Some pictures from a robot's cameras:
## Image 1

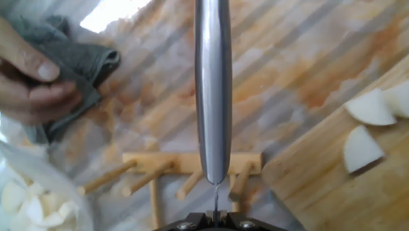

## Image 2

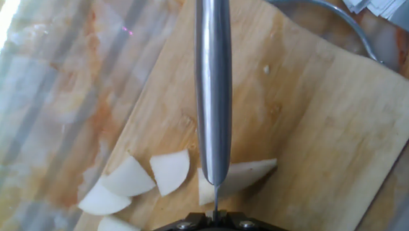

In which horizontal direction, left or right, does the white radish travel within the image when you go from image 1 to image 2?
Left
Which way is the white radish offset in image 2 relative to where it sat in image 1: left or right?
Left
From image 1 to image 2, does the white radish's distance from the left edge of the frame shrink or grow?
Shrink
